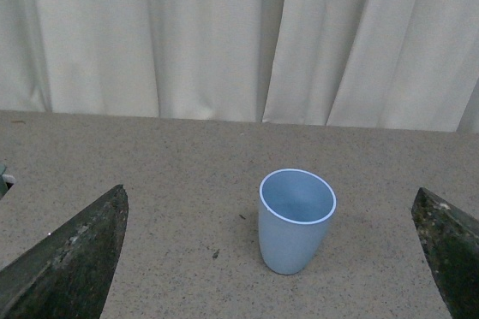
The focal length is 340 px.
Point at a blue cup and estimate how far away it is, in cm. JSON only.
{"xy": [296, 198], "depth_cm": 39.9}
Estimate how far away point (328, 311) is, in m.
0.358
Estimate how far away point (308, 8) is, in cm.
54.3
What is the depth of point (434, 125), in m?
0.672
